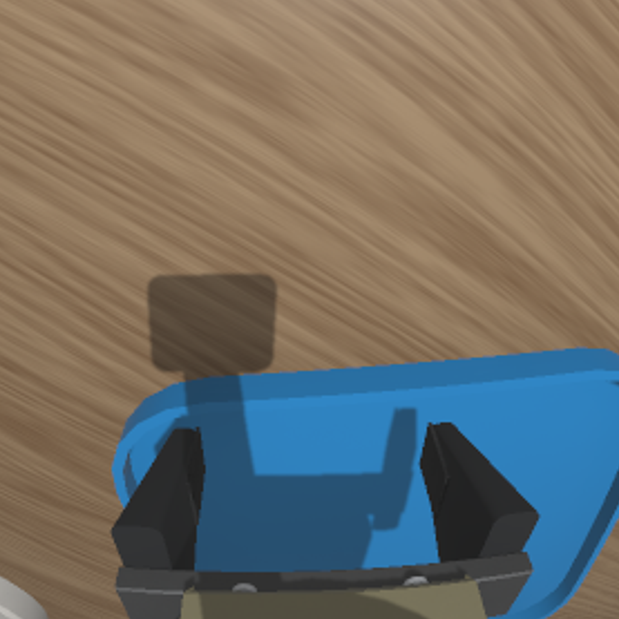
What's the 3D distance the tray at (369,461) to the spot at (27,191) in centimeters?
Around 15 cm.
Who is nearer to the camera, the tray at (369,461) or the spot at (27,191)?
Looks like the spot at (27,191).
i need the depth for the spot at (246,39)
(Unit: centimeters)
Its depth is about 12 cm.
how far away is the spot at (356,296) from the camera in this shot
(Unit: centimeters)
It's about 16 cm away.
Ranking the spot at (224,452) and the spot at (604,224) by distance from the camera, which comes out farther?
My answer is the spot at (224,452).
